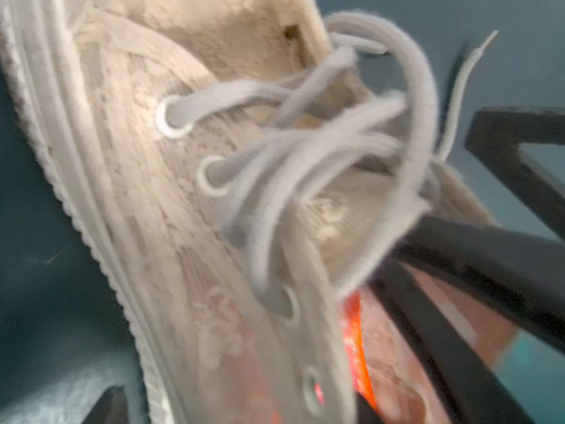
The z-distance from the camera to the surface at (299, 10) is 14 centimeters.
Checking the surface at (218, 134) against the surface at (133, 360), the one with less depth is the surface at (218, 134).
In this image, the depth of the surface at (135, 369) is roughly 14 centimeters.
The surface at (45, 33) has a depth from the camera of 10 centimeters.
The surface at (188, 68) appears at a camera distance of 12 centimeters.
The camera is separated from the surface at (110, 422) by 9 centimeters.
